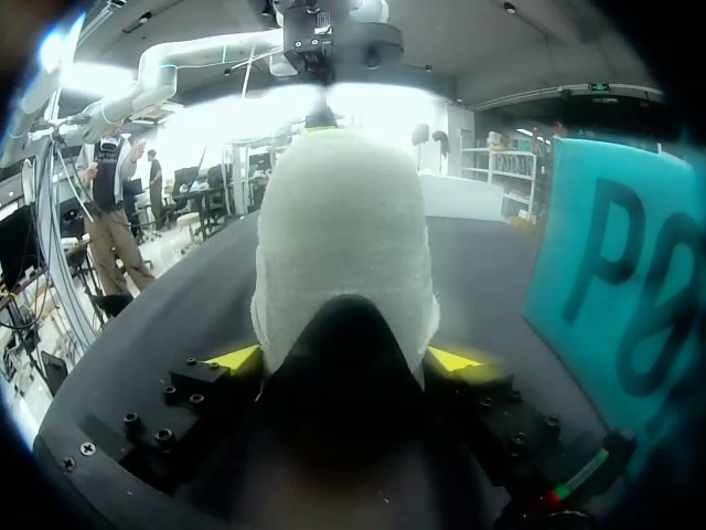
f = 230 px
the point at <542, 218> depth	2.4 metres
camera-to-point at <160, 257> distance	2.3 metres
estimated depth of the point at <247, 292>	0.2 metres
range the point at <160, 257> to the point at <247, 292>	3.1 metres
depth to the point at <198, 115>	3.0 metres
